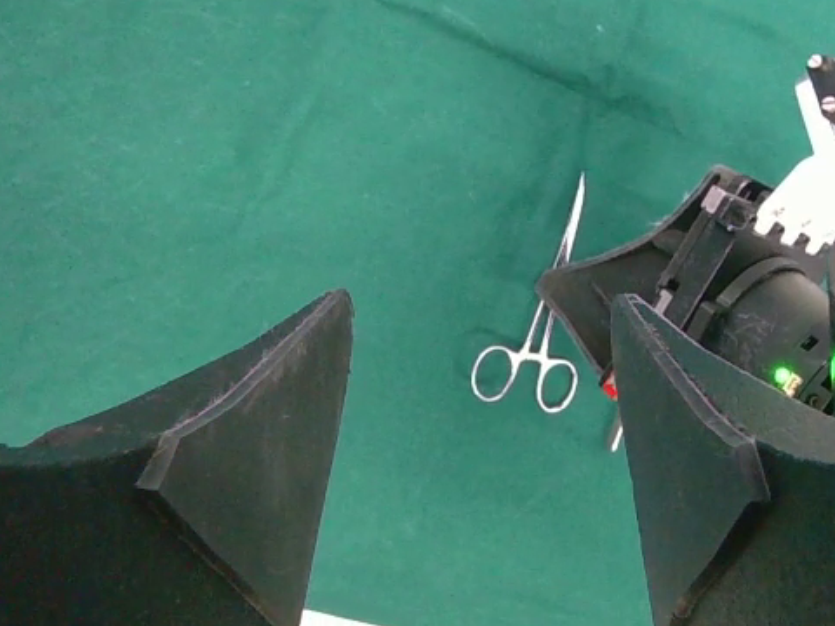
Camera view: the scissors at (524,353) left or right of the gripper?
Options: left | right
right
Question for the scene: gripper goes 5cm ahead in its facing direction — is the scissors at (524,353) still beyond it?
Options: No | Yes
Yes
